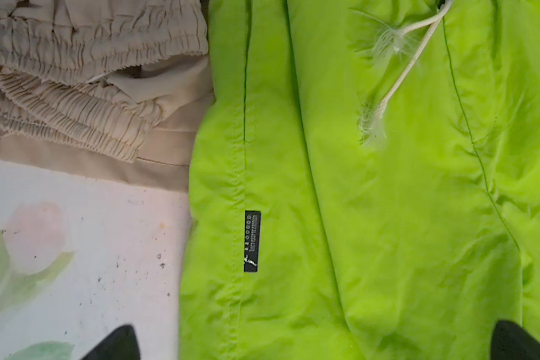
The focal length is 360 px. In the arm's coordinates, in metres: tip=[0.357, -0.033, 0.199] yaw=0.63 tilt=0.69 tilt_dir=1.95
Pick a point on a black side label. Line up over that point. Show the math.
Black side label: pixel (252, 242)
Going straight down, the gripper lands at: (262, 254)
Error right in the image ≈ -0.006 m
Error up in the image ≈ 0.008 m
Image right, in the arm's axes = (cos(yaw), sin(yaw)) = (cos(0.63), sin(0.63)) = (0.808, 0.589)
Image up, in the arm's axes = (-sin(yaw), cos(yaw)) = (-0.589, 0.808)
Move = error right * image right + error up * image up = -0.006 * (0.808, 0.589) + 0.008 * (-0.589, 0.808) = (-0.010, 0.003) m
Goal = tip + move = (0.357, -0.033) + (-0.010, 0.003) = (0.347, -0.030) m
Distance to move = sqrt((-0.010)^2 + 0.003^2) = 0.010 m
Lined up before moving (within 0.02 m)? 0.010 < 0.02, so yes
